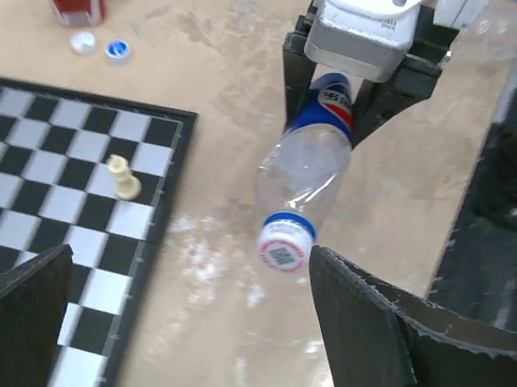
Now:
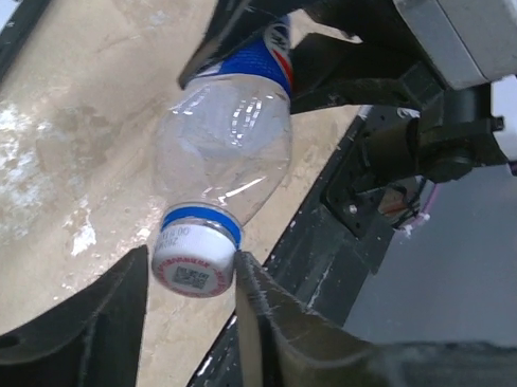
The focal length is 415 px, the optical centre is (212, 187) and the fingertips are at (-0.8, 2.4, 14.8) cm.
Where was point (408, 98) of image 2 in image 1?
[414, 95]
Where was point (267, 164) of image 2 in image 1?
[327, 176]
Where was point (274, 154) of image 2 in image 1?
[330, 168]
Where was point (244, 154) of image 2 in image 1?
[312, 176]
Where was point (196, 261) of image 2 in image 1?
[278, 241]
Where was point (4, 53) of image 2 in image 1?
[172, 182]
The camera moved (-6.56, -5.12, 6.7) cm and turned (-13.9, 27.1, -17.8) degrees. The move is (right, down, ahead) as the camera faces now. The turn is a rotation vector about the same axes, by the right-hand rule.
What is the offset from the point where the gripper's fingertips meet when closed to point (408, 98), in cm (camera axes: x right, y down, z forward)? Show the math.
Match in image 1: (414, 95)
Lens distortion: small
Without the rotation = (414, 95) rotated by (13.9, -27.1, 17.8) degrees = (244, 35)
Shift in x = 244 - 408 = -164 px
Pixels from centre = 244 - 212 = 32 px
Depth = (focal length · move right - pixels from centre · move ahead) / shift = (415 · (-6.56) - 32 · 6.7) / (-164) = (-2722.4 - 214.4) / (-164) = -2936.8 / (-164) = 17.9 cm
Right of the camera ≈ 8.6 cm
Down from the camera ≈ -3.9 cm
From the fingertips = (right, down, depth) - fingertips = (8.6, -3.9, 17.9) - (-0.8, 2.4, 14.8) = (9.4, -6.3, 3.1) cm
Between the fingers? no
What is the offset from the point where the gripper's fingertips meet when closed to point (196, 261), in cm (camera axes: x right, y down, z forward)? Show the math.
Match in image 1: (278, 241)
Lens distortion: small
Without the rotation = (278, 241) rotated by (13.9, -27.1, 17.8) degrees = (75, 126)
Shift in y = 126 - 261 = -135 px
Pixels from centre = 126 - 187 = -61 px
Depth = (focal length · move down - pixels from centre · move ahead) / shift = (415 · (-5.12) - (-61) · 6.7) / (-135) = (-2124.8 - (-408.7)) / (-135) = -1716.1 / (-135) = 12.7 cm
Right of the camera = (x - centre x) · depth / focal length = (196 - 212) · 12.7 / 415 = -0.5 cm
Down from the camera = (y - centre y) · depth / focal length = (261 - 187) · 12.7 / 415 = 2.3 cm
From the fingertips = (right, down, depth) - fingertips = (-0.5, 2.3, 12.7) - (-0.8, 2.4, 14.8) = (0.3, -0.1, -2.1) cm
Between the fingers? maybe
